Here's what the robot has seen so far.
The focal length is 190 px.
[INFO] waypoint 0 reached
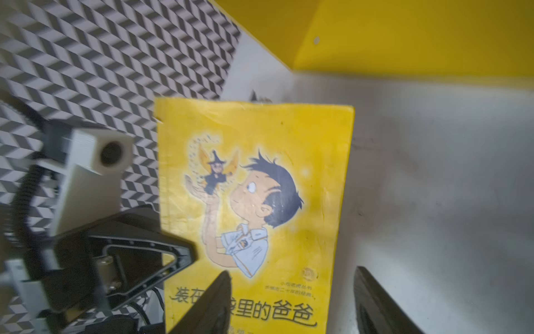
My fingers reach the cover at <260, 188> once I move 0.9 cm left, 2.1 cm up and 4.7 cm forward.
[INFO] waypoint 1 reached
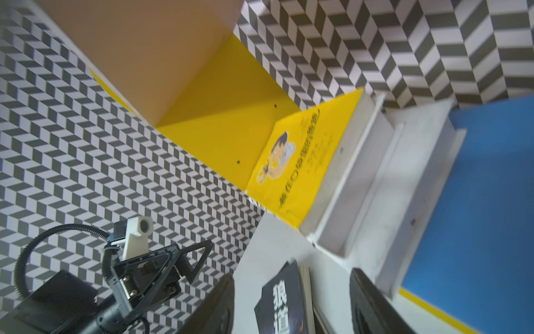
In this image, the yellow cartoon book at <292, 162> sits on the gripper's right.
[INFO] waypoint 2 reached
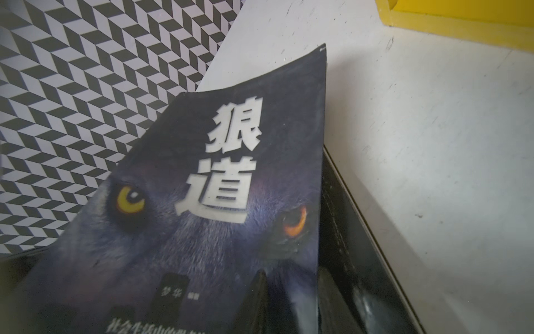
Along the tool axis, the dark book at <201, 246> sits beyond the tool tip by 2.1 cm.
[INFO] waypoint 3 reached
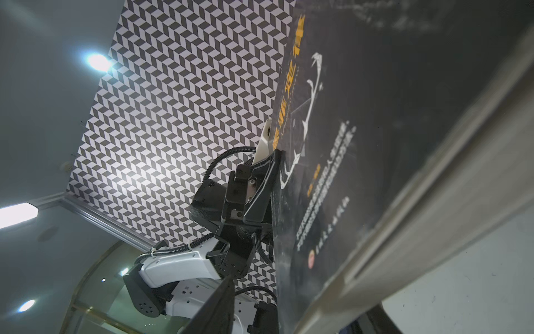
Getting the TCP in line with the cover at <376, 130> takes 2.4 cm right and 7.6 cm up.
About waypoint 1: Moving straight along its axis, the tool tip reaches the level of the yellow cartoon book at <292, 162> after 15.3 cm.
